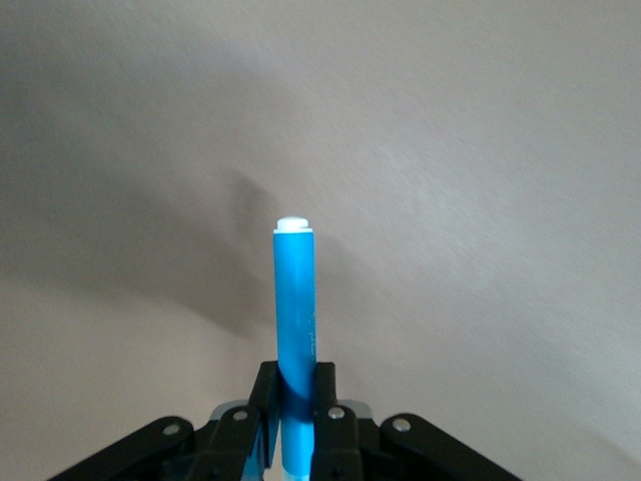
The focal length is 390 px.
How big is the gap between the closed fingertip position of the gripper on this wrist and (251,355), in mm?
52

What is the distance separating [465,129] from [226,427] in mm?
166

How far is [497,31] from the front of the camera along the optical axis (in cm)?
18.0

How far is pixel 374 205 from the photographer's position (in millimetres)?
195

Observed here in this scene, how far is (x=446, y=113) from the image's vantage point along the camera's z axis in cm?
18.7

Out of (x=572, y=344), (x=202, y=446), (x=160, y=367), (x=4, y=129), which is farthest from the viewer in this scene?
(x=572, y=344)

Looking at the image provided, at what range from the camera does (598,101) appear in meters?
0.19

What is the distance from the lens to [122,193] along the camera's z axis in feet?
0.60

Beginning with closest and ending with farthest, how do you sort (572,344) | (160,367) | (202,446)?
1. (202,446)
2. (160,367)
3. (572,344)

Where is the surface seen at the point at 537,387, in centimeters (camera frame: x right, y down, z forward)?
(12.9, 8.7, 23.1)

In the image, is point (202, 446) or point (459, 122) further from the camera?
point (459, 122)

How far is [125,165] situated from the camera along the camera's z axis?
0.586ft

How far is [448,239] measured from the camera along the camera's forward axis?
203 mm

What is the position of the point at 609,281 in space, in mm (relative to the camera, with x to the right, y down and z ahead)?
(163, 22, 218)

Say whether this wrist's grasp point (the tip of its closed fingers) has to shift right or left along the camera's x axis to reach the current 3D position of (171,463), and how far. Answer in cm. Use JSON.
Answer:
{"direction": "left", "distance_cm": 3.0}

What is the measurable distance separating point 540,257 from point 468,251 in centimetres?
4.2

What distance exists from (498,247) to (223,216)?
0.14 meters

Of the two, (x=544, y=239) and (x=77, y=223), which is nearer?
(x=77, y=223)

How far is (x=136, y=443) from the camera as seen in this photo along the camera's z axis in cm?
10.3

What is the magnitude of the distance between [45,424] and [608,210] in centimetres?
32.5

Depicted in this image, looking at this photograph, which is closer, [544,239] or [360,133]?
[360,133]

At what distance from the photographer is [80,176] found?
178 mm

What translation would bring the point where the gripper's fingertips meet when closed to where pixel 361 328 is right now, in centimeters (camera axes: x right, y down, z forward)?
(3.1, -1.3, 4.7)

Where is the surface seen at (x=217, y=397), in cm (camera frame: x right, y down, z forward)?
(-5.8, 8.6, 21.3)

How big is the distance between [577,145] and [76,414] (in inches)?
11.81

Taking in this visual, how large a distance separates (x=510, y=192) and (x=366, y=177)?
77 millimetres

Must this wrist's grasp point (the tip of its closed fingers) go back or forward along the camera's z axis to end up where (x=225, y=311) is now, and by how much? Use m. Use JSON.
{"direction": "forward", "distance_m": 0.037}
